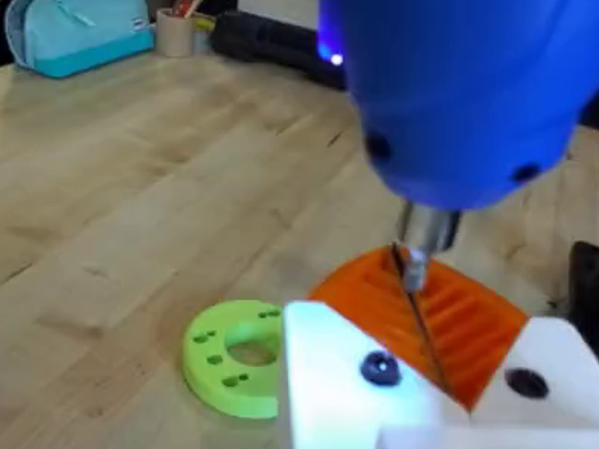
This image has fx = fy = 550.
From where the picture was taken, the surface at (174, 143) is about 584 mm away.
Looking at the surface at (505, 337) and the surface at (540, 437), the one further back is the surface at (505, 337).
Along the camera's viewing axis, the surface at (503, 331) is 109 mm out.
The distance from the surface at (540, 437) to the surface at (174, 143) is 548 mm.
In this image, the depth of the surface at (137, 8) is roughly 764 mm.
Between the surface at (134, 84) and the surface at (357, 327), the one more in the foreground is the surface at (357, 327).
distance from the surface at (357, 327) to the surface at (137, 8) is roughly 771 mm
